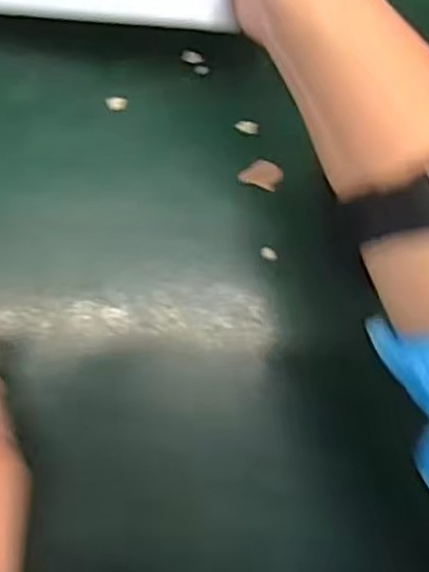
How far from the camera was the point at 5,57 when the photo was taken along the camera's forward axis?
14.39 inches

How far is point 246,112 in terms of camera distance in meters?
0.392

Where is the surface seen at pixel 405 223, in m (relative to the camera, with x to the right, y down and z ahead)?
(0.069, -0.025, 0.270)

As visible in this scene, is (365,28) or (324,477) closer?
(365,28)

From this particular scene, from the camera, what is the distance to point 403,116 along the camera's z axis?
257 mm

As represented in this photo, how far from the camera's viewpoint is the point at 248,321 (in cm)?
38.3

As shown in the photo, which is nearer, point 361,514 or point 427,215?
point 427,215

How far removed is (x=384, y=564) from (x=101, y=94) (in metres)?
0.293

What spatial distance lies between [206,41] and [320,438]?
234mm

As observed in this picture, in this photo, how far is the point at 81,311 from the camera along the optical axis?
37.0cm

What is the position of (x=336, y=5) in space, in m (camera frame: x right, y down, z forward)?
(0.046, -0.105, 0.255)

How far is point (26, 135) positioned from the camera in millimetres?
379

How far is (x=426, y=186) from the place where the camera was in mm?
260

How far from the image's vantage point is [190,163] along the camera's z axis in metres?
0.394

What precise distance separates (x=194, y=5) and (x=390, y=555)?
302 millimetres

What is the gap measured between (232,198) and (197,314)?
6.9 cm

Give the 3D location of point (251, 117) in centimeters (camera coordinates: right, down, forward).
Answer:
(2.1, -9.7, 39.3)

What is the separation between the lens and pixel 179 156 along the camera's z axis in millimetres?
393

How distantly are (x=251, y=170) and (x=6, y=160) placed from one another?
14.0cm

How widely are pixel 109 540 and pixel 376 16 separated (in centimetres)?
33.5
